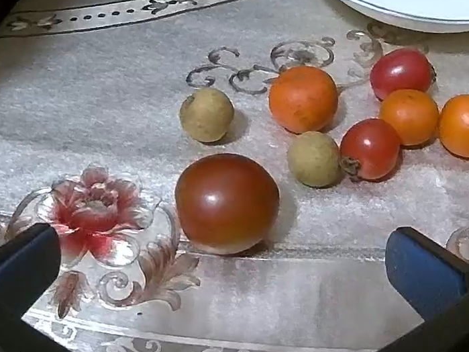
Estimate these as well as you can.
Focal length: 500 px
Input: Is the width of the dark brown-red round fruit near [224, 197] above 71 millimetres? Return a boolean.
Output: false
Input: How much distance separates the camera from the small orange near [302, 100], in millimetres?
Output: 240 millimetres
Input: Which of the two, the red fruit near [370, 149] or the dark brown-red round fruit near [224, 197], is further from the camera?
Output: the red fruit
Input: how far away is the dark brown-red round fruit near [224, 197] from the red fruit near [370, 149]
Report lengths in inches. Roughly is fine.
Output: 3 inches
